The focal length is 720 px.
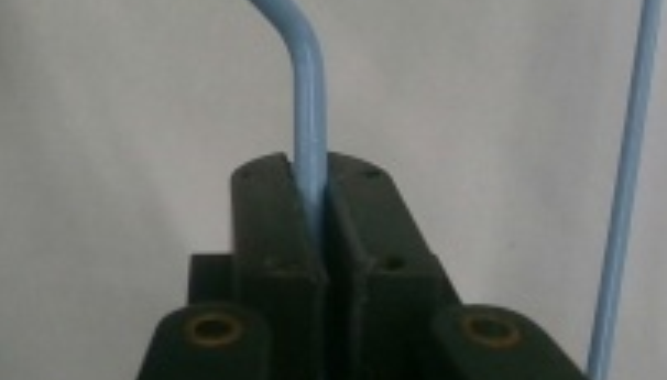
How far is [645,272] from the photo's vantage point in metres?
0.192

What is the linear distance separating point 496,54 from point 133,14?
10.8 cm

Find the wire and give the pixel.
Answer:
(305,87)

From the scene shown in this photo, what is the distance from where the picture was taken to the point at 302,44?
0.416 ft

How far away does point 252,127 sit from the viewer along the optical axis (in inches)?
7.94

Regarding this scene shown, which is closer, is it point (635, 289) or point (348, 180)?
point (348, 180)

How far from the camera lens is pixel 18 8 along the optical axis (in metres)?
0.212

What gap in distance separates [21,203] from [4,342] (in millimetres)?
38

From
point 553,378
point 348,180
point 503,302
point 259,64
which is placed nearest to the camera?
point 553,378

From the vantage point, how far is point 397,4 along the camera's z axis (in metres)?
0.217

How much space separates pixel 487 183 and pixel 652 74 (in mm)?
58

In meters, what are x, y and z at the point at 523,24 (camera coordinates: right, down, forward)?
(0.054, -0.048, 0.216)

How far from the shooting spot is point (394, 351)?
0.260ft

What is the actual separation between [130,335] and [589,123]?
0.136 m

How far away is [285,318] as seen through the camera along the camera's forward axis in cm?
7.8

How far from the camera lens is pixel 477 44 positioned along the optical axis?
0.700 ft

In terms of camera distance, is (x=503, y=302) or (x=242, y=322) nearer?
(x=242, y=322)

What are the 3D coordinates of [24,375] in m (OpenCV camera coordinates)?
(-0.079, 0.047, 0.175)
